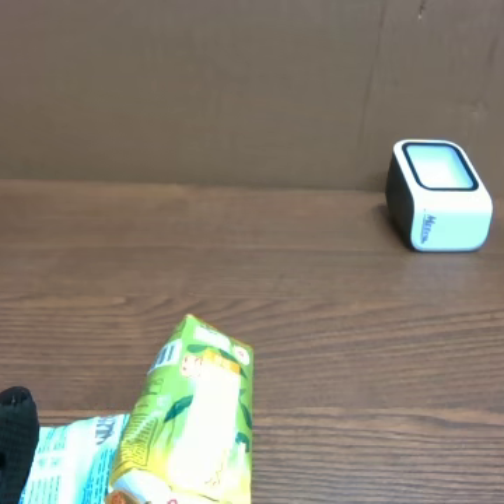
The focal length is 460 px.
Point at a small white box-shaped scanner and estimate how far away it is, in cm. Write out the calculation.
Pixel: (436, 191)
Edges: (387, 196), (489, 196)
Apparent size = 489 - 387 = 102 px
Actual size ≈ 10.9 cm
Distance = focal length × actual size / apparent size = 460 × 10.9 / 102 = 49.2 cm
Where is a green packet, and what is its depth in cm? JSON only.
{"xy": [184, 461], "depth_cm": 22.2}
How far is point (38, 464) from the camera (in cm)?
23.1
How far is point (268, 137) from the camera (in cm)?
60.2
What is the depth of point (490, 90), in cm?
57.6
